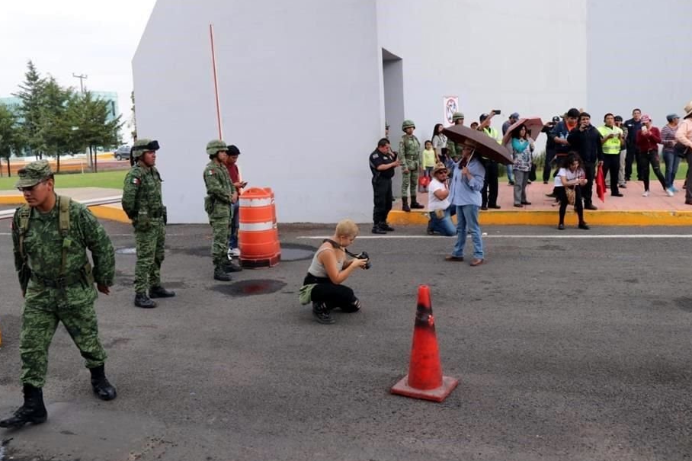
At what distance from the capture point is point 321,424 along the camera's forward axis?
4369 millimetres

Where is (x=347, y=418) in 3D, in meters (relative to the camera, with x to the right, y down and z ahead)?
(0.01, 1.27, 4.44)

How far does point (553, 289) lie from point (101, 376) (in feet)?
16.5

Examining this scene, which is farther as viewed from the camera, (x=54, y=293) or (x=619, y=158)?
(x=619, y=158)

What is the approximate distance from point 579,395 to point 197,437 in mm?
2649

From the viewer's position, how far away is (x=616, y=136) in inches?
535

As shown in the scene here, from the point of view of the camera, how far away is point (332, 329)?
21.1 ft

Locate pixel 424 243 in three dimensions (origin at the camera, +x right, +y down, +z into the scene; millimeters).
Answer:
(1292, 212, 10778)

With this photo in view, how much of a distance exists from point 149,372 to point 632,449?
367 cm

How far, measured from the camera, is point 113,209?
1617cm

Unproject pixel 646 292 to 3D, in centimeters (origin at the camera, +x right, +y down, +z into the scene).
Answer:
(334, 69, 730)

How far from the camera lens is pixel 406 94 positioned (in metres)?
15.6

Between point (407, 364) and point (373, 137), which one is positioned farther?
point (373, 137)

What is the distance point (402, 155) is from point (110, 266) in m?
8.98

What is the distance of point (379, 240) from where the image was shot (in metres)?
11.3

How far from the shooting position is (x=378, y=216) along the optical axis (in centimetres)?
1196

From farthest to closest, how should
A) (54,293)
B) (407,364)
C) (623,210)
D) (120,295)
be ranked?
(623,210) > (120,295) > (407,364) > (54,293)

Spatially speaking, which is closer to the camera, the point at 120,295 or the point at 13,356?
the point at 13,356

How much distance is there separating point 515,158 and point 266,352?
8389mm

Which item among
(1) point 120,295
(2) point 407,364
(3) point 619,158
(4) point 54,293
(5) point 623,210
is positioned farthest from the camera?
(3) point 619,158

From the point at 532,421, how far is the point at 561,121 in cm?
1223

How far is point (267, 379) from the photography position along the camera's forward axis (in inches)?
205

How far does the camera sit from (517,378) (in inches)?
198
